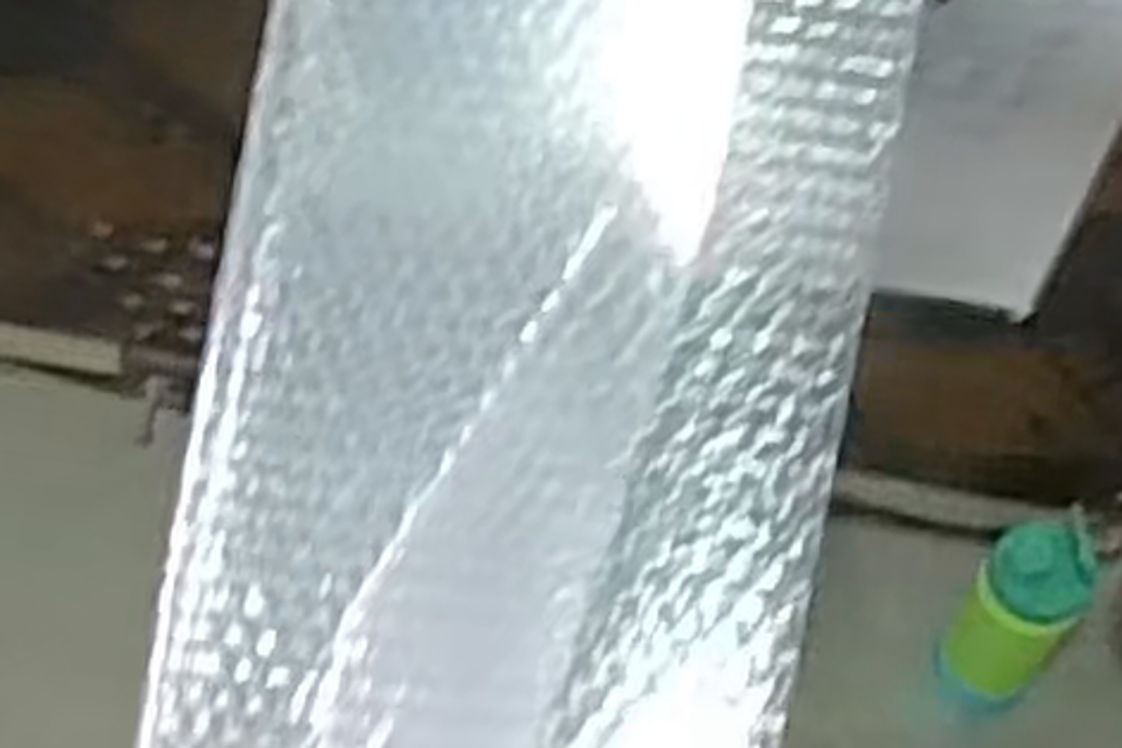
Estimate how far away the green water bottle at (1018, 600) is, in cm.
128.7
